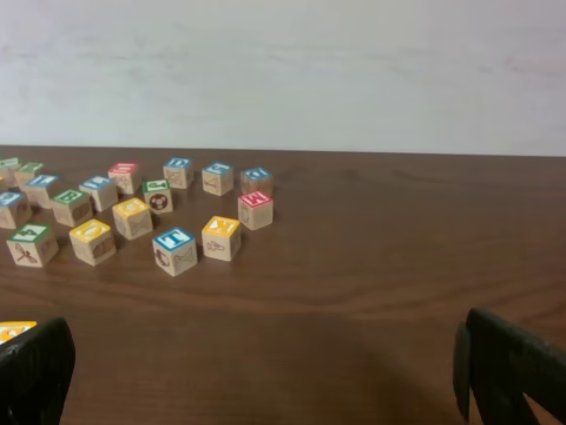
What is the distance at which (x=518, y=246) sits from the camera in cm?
41.3

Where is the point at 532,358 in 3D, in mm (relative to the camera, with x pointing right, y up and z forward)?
(46, -27, 73)

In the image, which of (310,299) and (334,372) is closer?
(334,372)

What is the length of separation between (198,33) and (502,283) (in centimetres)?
48.3

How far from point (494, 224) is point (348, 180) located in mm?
184

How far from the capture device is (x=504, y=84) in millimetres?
582

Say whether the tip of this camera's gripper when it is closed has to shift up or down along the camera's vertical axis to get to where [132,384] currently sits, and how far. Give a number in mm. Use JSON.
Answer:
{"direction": "down", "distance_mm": 85}

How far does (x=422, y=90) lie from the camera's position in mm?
583

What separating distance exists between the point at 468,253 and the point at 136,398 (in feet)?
1.097

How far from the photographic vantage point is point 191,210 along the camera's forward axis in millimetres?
453

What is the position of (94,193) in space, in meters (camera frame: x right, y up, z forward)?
(-0.219, 0.023, 0.432)

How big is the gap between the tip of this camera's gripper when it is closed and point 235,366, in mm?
198

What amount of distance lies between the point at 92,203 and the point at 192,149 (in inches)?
8.26

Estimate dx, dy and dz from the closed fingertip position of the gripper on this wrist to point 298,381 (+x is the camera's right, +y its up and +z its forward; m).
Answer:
(0.017, -0.084, 0.173)

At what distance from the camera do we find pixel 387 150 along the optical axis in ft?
2.066

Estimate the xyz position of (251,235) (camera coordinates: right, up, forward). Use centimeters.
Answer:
(-3.4, -2.5, 41.4)

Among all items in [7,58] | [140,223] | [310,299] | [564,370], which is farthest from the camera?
[7,58]

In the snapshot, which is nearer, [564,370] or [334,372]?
[564,370]

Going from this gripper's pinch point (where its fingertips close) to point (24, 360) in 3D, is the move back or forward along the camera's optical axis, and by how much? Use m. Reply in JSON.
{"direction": "back", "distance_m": 0.023}

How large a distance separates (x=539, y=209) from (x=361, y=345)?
1.081ft

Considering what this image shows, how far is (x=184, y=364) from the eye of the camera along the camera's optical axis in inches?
10.84

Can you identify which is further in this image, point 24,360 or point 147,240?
point 147,240

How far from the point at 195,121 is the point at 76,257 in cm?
30.4

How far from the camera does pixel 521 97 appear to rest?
0.592 meters

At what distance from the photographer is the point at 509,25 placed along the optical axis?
1.774 ft

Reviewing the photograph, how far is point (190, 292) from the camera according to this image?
33.8 cm

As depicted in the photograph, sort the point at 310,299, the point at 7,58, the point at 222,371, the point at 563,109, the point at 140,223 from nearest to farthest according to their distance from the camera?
the point at 222,371, the point at 310,299, the point at 140,223, the point at 7,58, the point at 563,109
